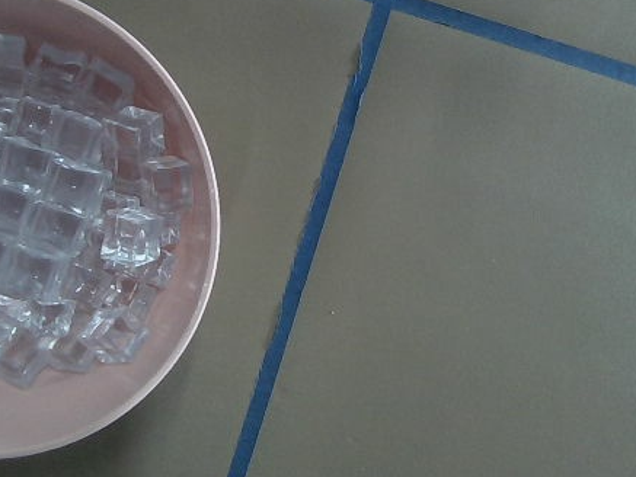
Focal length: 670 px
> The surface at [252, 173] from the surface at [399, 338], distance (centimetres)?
12.5 cm.
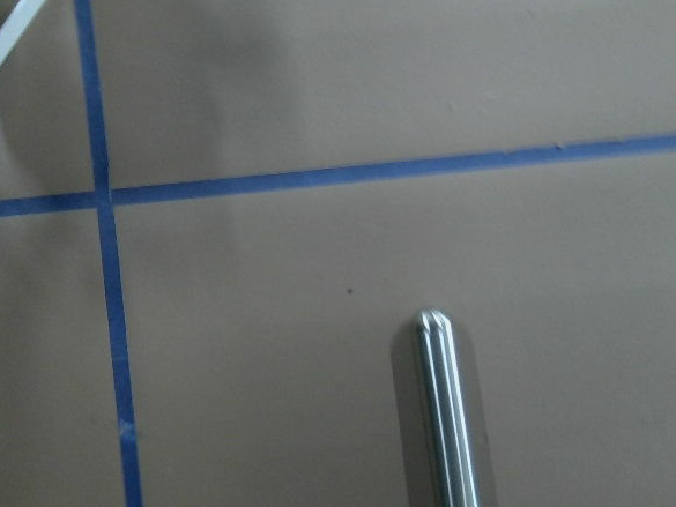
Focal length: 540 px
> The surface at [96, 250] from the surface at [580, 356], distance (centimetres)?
28.8 cm.
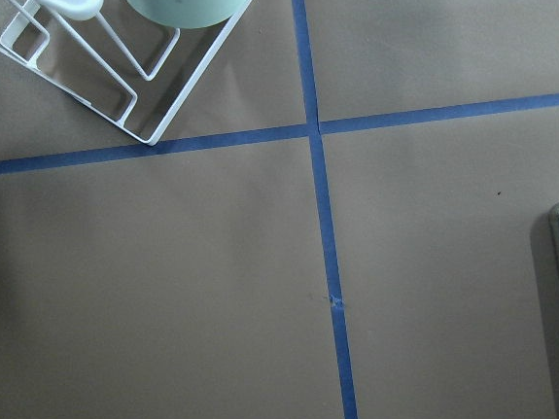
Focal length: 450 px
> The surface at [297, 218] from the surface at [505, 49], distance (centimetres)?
20.9 cm.
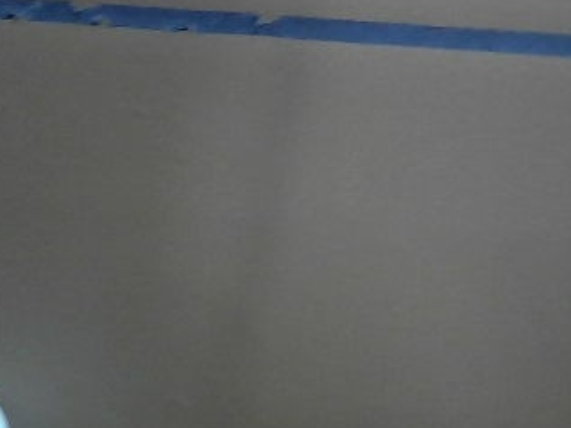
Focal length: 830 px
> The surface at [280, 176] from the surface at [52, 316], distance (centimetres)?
11.5 cm.
